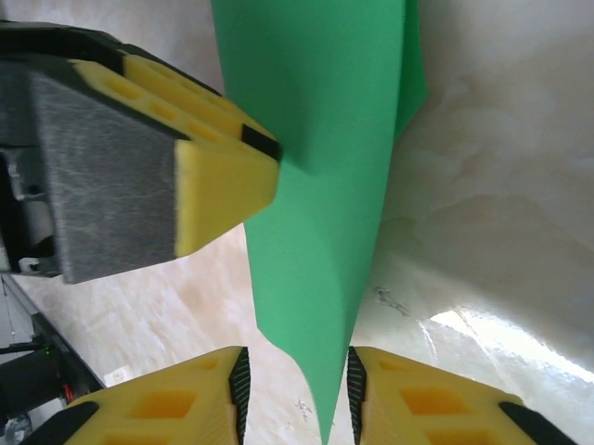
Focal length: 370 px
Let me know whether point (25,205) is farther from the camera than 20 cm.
no
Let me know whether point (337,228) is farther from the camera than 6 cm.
yes
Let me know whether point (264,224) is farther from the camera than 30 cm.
no
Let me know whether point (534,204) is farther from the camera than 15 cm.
no
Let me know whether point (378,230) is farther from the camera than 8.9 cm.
yes
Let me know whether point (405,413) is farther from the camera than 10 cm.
no
